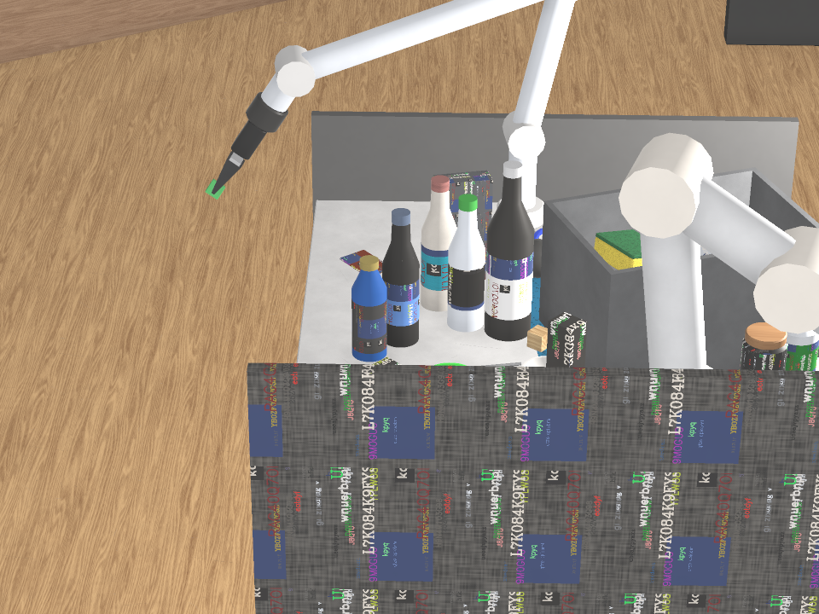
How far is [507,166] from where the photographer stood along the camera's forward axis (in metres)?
3.408

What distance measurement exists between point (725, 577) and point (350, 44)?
127.3cm

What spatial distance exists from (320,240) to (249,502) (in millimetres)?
928

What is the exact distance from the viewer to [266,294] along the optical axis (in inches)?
210.68

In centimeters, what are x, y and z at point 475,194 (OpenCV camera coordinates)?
(11.1, -18.9, 362.4)

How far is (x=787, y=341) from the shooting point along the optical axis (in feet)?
10.988

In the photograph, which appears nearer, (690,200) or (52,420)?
(690,200)

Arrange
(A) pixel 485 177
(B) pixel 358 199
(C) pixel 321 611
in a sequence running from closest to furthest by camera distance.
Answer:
(C) pixel 321 611, (A) pixel 485 177, (B) pixel 358 199

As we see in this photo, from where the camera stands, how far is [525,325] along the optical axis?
353.0cm

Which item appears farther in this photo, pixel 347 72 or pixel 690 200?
pixel 347 72

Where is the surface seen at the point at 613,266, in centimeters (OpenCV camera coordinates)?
(32.2, -6.4, 341.3)

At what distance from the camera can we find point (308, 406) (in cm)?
269.4

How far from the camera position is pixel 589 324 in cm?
338.2

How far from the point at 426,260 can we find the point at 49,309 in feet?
6.341

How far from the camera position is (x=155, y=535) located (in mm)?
4468

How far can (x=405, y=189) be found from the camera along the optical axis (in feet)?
13.199

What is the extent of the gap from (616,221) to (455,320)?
1.013 ft

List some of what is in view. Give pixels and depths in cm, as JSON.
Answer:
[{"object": "bottle", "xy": [436, 246], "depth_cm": 355.4}]
